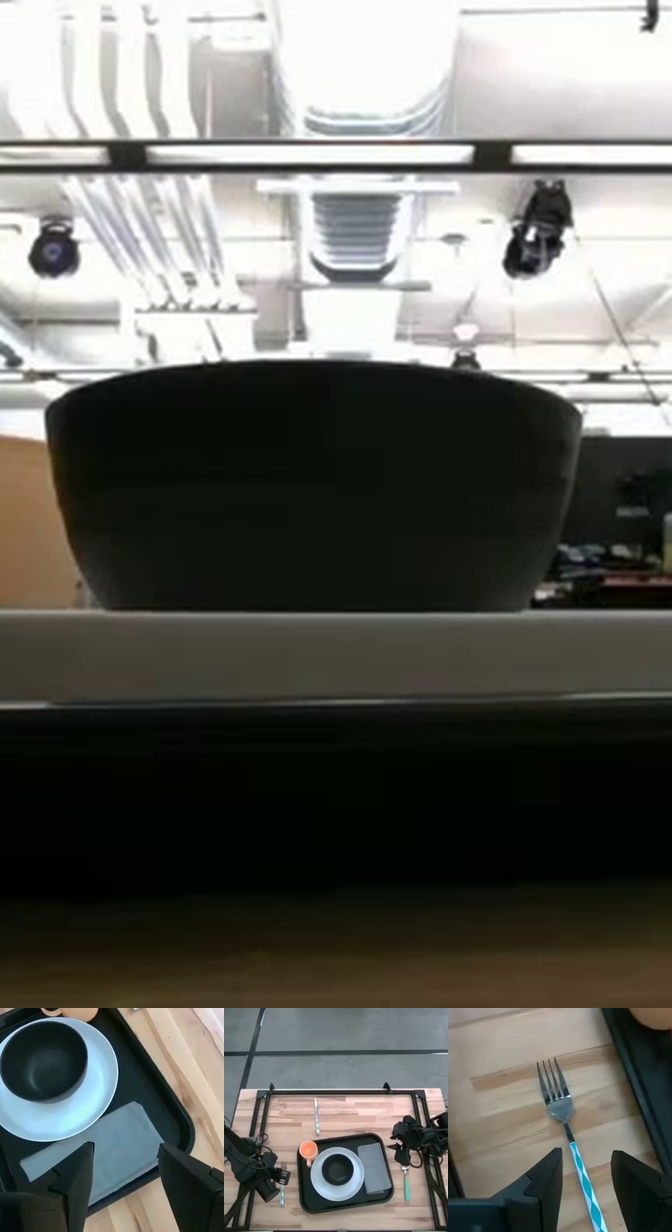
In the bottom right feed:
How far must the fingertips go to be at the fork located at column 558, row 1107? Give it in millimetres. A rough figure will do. 122
